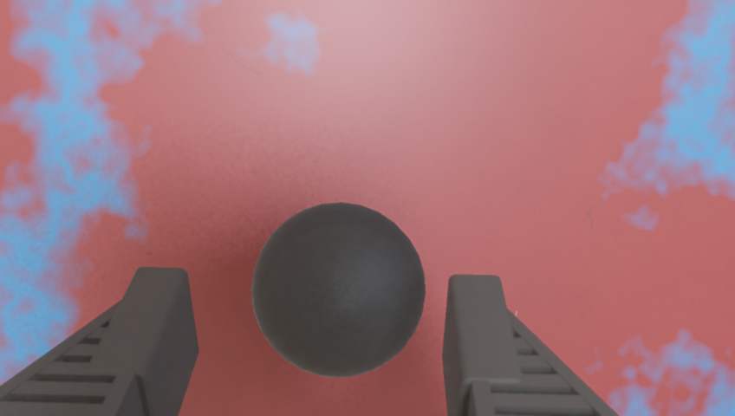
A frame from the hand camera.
Operator: Does reaching pixel column 417, row 71 mean moving the hand left or right?
Robot: Right, I think.
Operator: Tell me which way, left or right, the TCP should go for pixel column 224, row 282.
Robot: left
Operator: End effector frame, image vertical: up or down toward pixel column 349, row 398?
Robot: Down, toward pixel column 349, row 398.
Operator: How far is it, along the gripper's heading, from the fingertips to pixel column 224, row 282? I need it in centimeters. A rough figure will do.
Robot: Looks like 5 cm.
Operator: Hey, is the ball within 3.6 cm of your fingertips right now?
Robot: yes
